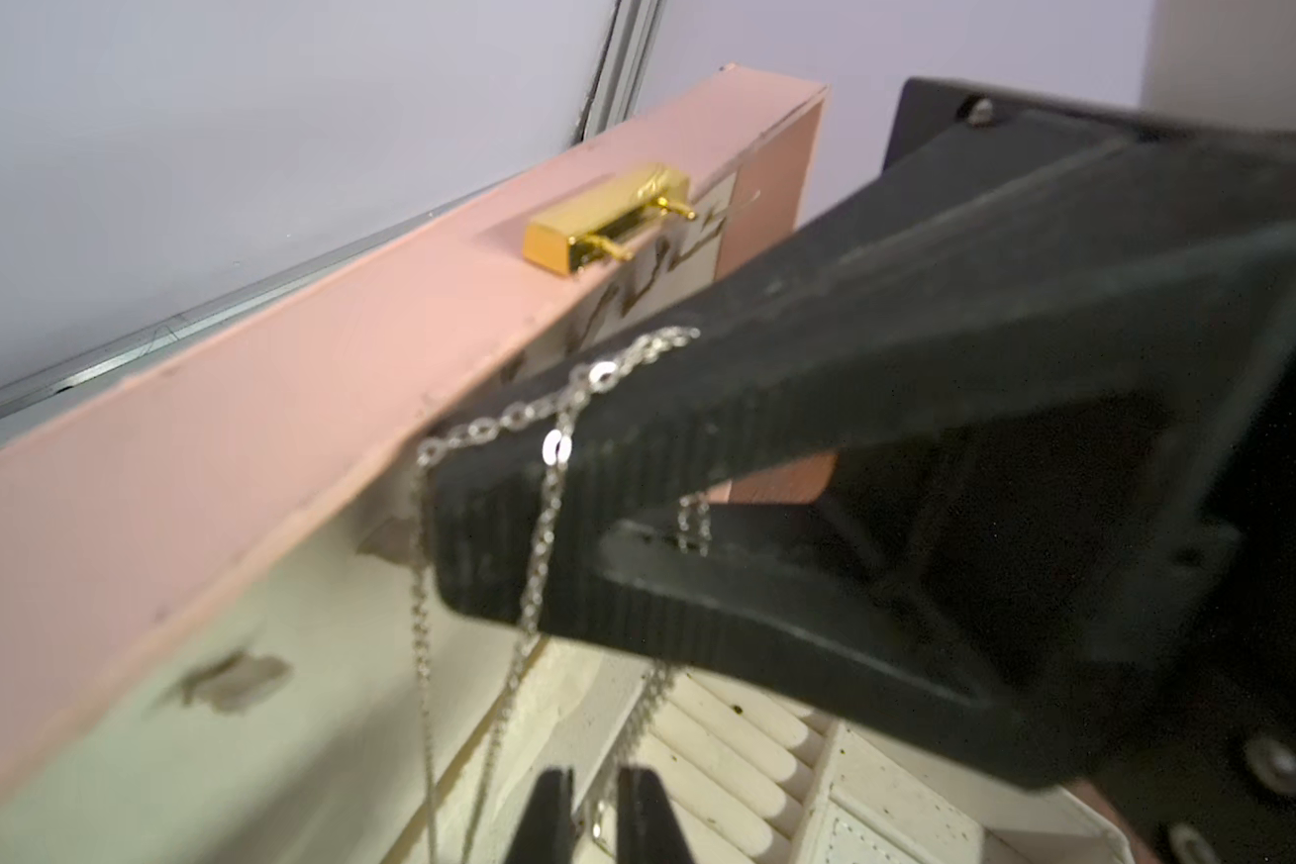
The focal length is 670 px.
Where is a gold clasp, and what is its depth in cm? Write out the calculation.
Pixel: (605, 226)
Opposite edges: (592, 186), (626, 260)
Size in pixels = √((626 - 592)² + (260 - 186)²) = 81 px
Physical size ≈ 1.2 cm
Depth = focal length · physical size / size in pixels = 670 · 1.2 / 81 = 9.9 cm
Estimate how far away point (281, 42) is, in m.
0.361
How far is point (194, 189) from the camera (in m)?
0.366
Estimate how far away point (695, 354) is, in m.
0.063
